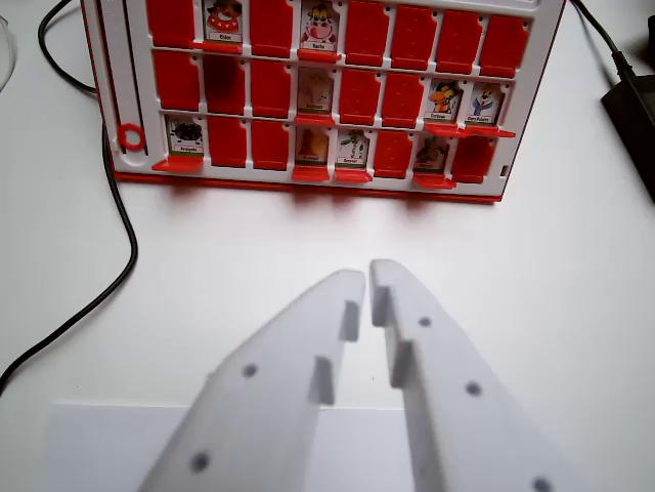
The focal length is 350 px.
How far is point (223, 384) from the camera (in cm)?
6.1
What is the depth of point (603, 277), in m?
0.295
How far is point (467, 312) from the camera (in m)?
0.273
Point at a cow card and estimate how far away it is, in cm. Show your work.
Location: (319, 19)
Edges: (300, 25), (337, 26)
Size in the image = √((337 − 300)² + (26 − 25)²) = 37 px
Real size ≈ 2.4 cm
Depth = focal length × real size ÷ size in the image = 350 × 2.4 ÷ 37 = 22.7 cm
